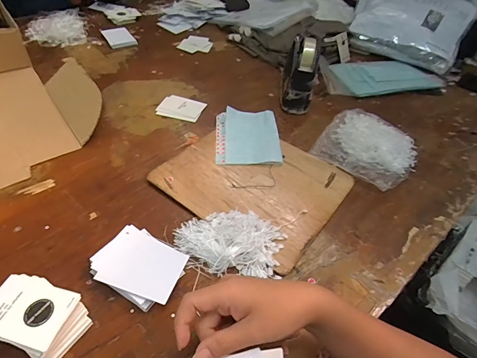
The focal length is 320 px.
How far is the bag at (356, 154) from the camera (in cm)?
61.8
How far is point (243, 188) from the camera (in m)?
0.56
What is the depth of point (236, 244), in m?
0.45
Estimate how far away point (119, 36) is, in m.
0.91
